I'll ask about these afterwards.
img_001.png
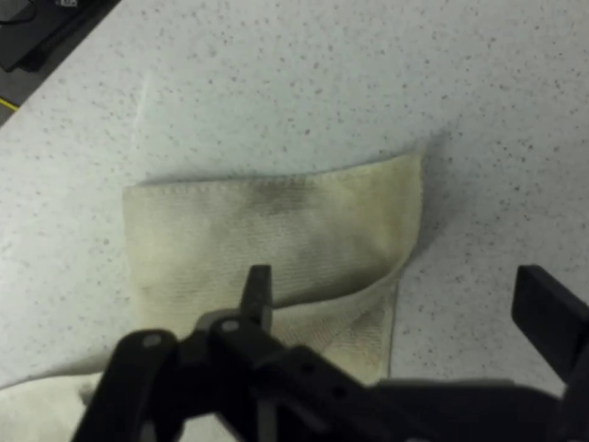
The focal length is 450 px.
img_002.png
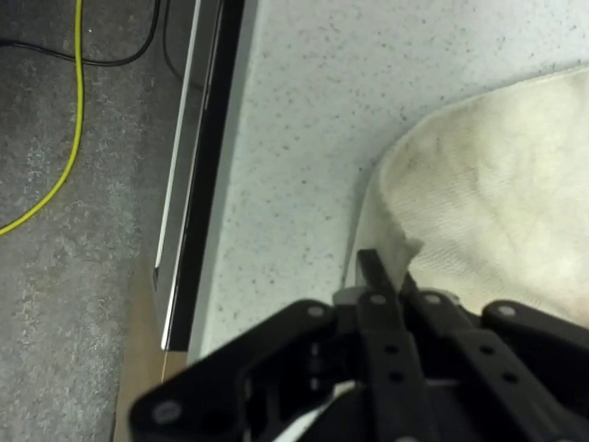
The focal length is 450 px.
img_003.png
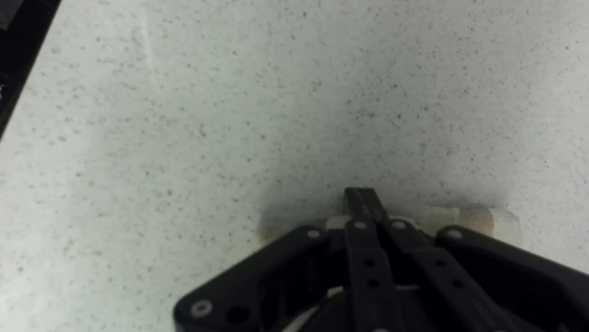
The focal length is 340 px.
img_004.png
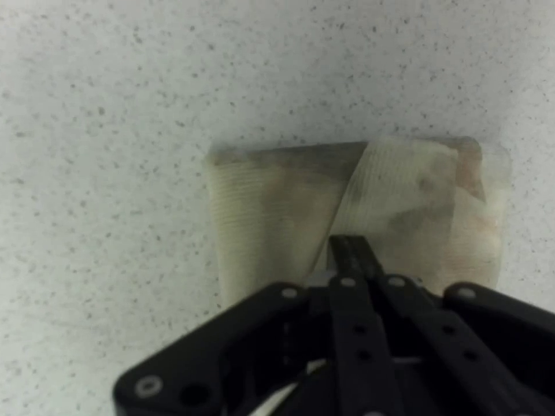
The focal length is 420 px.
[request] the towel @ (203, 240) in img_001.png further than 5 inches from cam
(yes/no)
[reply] yes
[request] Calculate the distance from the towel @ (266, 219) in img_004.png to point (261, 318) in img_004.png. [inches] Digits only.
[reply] 2.9
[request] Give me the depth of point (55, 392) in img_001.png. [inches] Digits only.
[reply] 9.4
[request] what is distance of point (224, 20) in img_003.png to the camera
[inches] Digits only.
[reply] 6.4
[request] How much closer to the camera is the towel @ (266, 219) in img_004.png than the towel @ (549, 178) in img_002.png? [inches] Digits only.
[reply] 2.3
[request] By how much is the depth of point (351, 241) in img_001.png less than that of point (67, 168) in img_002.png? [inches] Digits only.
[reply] 28.7
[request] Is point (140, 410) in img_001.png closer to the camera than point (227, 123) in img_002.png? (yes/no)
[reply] yes
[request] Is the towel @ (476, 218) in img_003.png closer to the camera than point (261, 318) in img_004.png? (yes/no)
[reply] no
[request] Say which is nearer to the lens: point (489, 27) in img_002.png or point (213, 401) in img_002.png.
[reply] point (213, 401) in img_002.png
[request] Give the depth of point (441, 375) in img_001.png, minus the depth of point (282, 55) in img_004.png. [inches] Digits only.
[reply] 2.5
